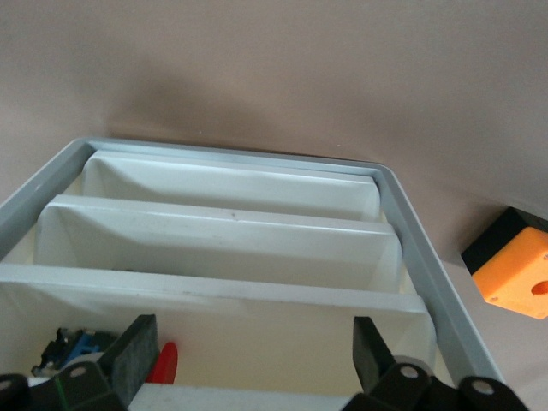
**Is the gripper's aim off the drawer at pixel 214,289 by no more than 1 cm?**
no

**What advance is still needed to bring the fingertips level with the drawer at pixel 214,289?**
about 2.6 cm

